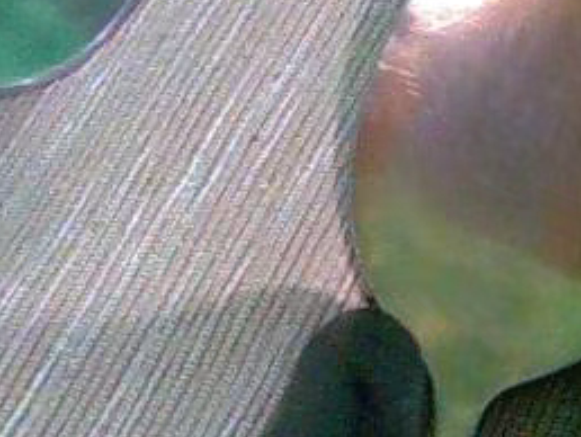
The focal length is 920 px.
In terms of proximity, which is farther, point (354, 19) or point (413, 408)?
point (354, 19)

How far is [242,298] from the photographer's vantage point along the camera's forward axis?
0.104 m

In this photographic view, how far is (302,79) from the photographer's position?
0.370ft

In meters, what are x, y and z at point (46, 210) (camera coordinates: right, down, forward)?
(-0.028, -0.001, 0.111)

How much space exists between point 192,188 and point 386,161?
23 millimetres

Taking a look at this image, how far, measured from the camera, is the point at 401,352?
0.091m

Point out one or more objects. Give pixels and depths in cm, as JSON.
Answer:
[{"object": "spoon bowl", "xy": [537, 125], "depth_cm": 10.2}]

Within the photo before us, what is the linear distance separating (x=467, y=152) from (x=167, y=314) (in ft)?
0.126

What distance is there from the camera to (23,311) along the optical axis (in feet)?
0.350

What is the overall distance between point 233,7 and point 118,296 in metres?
0.039

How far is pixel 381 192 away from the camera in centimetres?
10.6

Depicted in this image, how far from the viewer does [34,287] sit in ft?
0.352

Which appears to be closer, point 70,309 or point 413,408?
point 413,408

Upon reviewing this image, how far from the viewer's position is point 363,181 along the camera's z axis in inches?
4.23

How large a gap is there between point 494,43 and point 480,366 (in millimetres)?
38

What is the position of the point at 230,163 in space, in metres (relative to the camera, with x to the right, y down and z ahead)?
(-0.007, -0.006, 0.110)

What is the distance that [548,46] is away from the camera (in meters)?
0.104

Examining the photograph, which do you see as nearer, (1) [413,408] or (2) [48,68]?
(1) [413,408]
